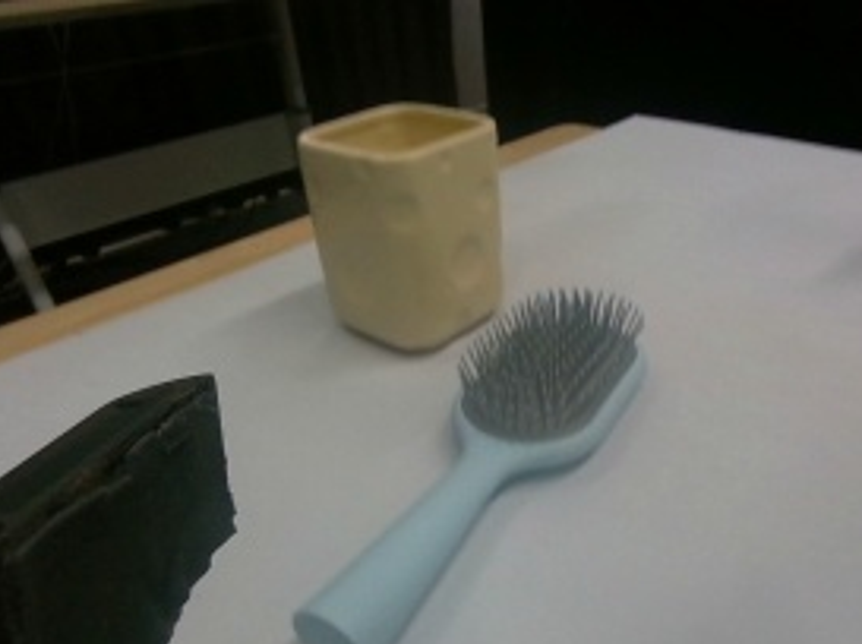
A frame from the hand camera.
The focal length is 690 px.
1. Does the cup at (x=399, y=162) stay within the width that fits between gripper fingers opened to 7 centimetres? (yes/no)
No
2. in the image, relative to the handle at (x=358, y=614), is the hairbrush at (x=550, y=364) left or right?
Right
3. Measured from the hairbrush at (x=550, y=364), is the cup at (x=399, y=162) up or down in the camera frame?
Up
4. which way does the cup at (x=399, y=162) need to move to get to the hairbrush at (x=550, y=364)? left or right?
Right
5. Which direction in the image, down or up, should the cup at (x=399, y=162) be moved toward the handle at (x=358, y=614)?
Down
6. compared to the handle at (x=358, y=614), is the cup at (x=399, y=162) closer to or farther from the camera?
Farther
